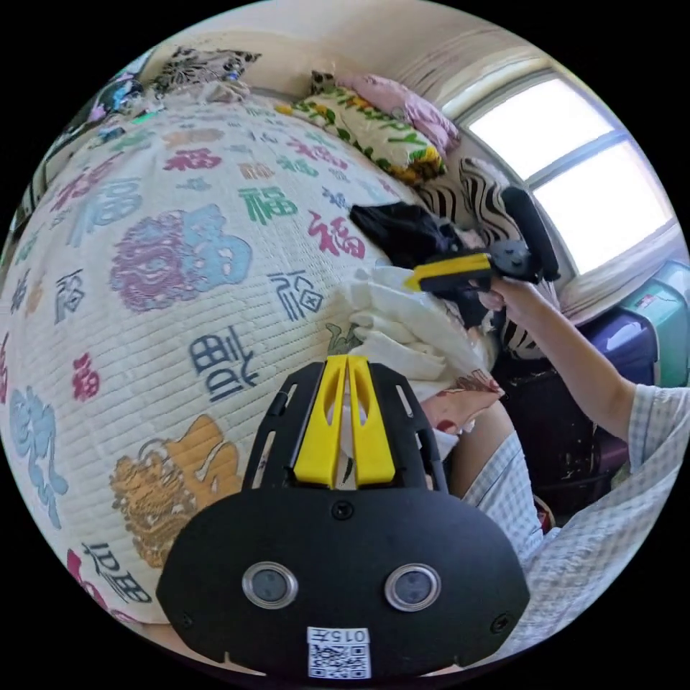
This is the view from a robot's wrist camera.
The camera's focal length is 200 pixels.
closest to lens, the point at (482, 208) or the point at (257, 362) - The point at (257, 362).
range to the point at (177, 399) - 15.3 centimeters.
range the point at (474, 458) to the point at (177, 399) - 53.0 centimeters.
the point at (256, 386) z-depth - 20.4 centimeters.
range the point at (247, 198) to the point at (256, 386) - 32.4 centimeters.
